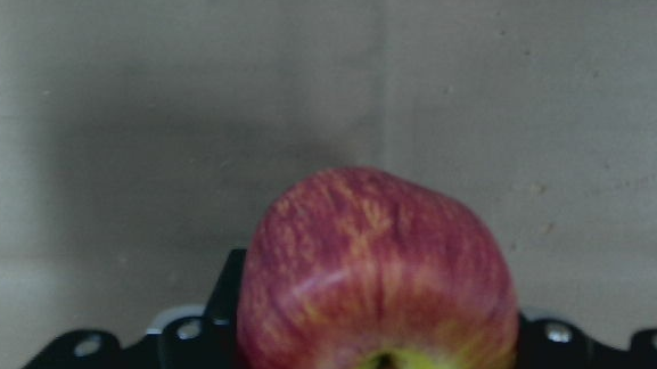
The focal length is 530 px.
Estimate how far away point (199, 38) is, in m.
0.16
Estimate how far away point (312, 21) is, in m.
0.16
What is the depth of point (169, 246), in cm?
17.9
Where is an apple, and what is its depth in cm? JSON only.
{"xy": [377, 279], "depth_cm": 10.1}
